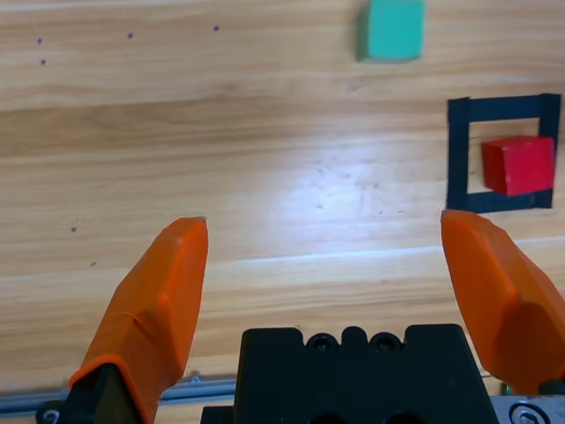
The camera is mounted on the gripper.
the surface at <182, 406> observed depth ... 40.7 centimetres
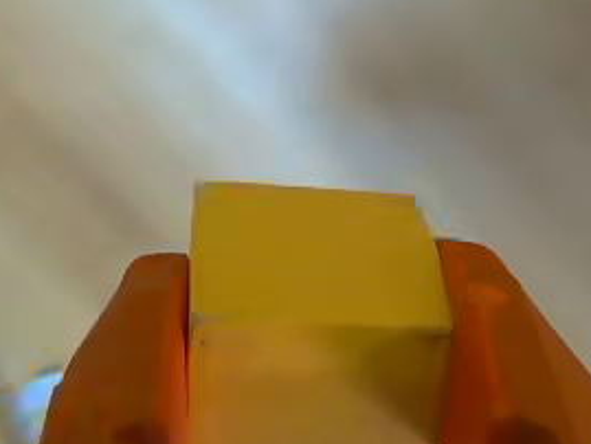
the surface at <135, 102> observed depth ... 24.2 centimetres
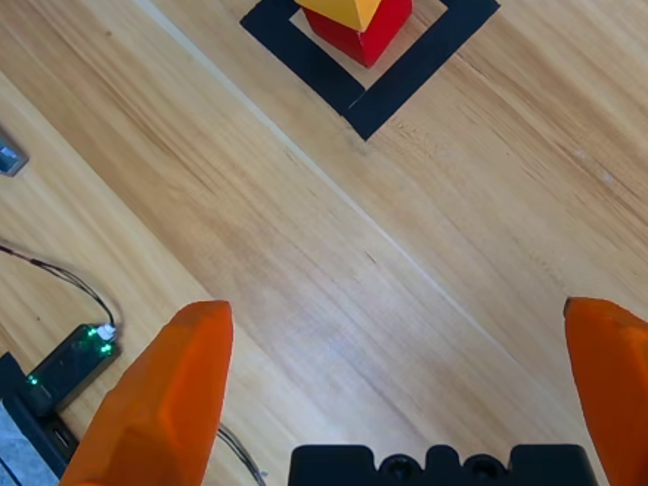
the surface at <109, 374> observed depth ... 33.0 centimetres
